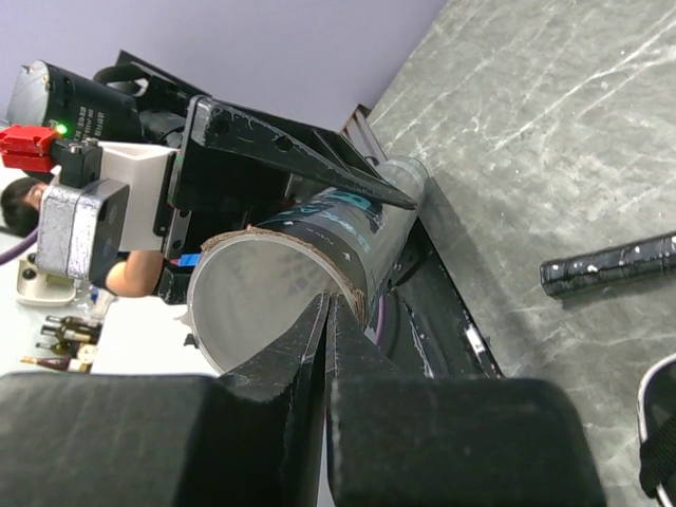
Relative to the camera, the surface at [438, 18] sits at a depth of 62.3 centimeters.
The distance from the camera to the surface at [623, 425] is 26.3 centimeters.
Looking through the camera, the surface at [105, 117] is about 24.5 centimeters away.
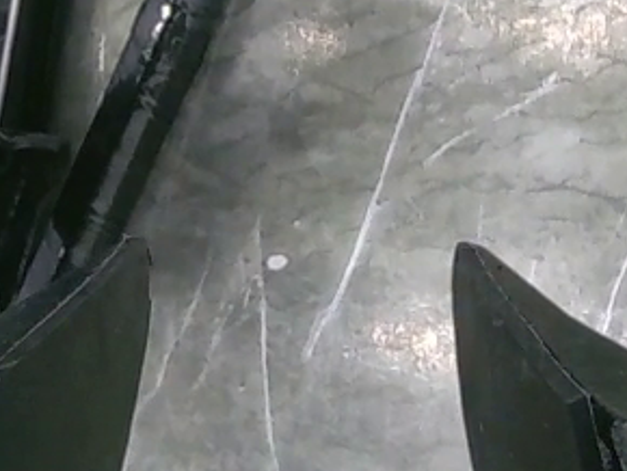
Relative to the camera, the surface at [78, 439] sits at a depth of 11.2 centimeters.
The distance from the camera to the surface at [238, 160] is 28.9 centimeters.
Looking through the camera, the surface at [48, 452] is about 10.1 centimeters away.
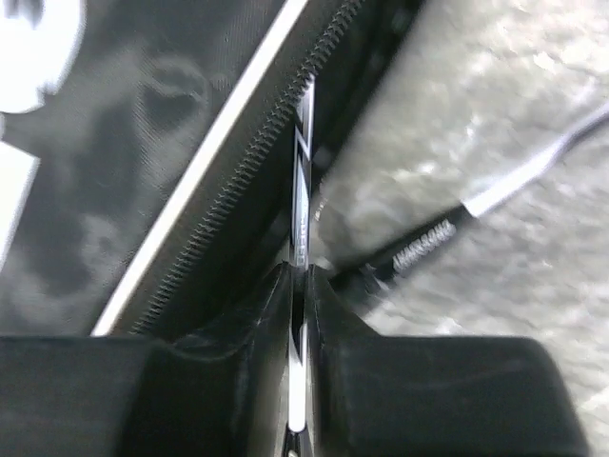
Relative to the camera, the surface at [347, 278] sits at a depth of 17.4 centimeters.
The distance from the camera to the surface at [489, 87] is 14.3 centimeters.
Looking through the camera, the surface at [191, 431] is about 4.8 centimeters away.
